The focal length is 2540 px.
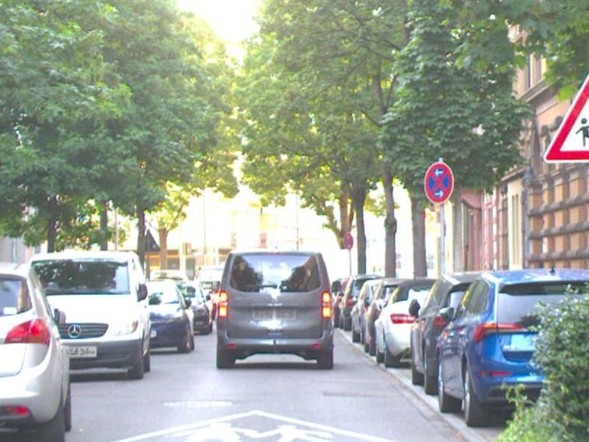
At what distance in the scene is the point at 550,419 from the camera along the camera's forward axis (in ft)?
68.0

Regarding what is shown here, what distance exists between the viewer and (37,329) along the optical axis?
21001mm

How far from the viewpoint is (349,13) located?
50.1 meters

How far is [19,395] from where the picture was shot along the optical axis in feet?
68.2

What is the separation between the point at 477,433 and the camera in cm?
2401

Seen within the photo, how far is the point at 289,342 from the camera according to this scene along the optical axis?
3920cm

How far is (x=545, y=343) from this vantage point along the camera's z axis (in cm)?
2312

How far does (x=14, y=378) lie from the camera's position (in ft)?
68.2

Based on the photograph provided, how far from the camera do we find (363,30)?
54505mm
